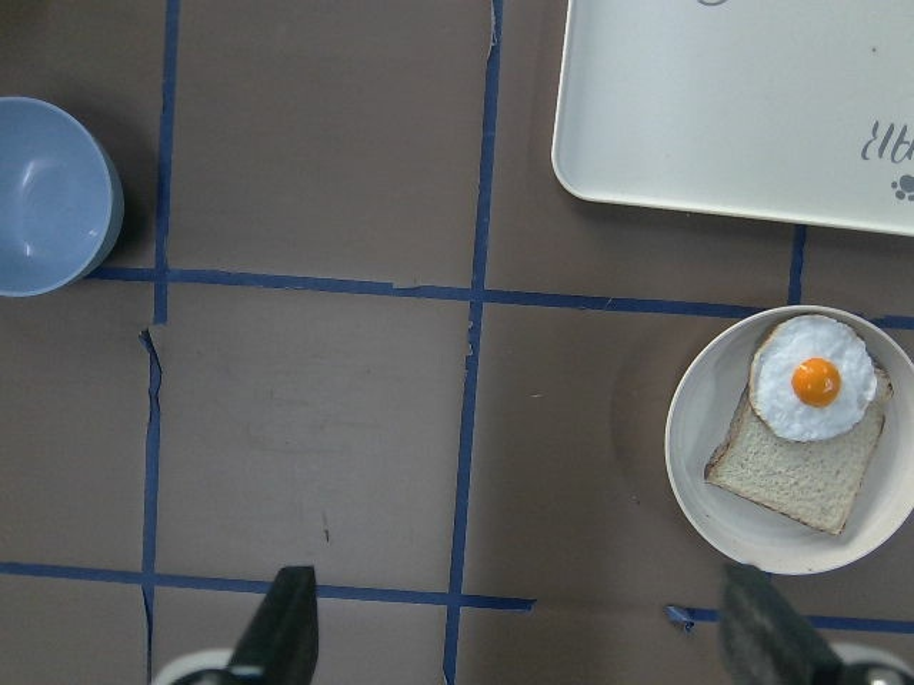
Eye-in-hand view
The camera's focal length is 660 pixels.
Query: To push the plate near x=750, y=534 off the nearer of the photo's left and right edges, which side of it do I poke, right or left?
Result: Left.
Query: Suppose two copies of the plate near x=750, y=534 slid sideways at the same speed in opposite directions. Which way, right or left, is the one that exits the photo last going?
Result: Left.
